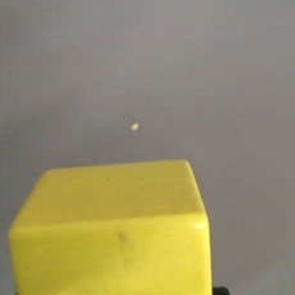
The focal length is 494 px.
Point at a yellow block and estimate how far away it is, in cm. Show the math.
Location: (112, 275)
Edges: (15, 286), (212, 270)
Span in the image = √((212 − 15)² + (286 − 270)²) = 198 px
True span ≈ 4.9 cm
Distance = focal length × true span / span in the image = 494 × 4.9 / 198 = 12.2 cm
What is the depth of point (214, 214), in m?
0.427
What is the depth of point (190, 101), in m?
0.376
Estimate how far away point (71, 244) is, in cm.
11.9
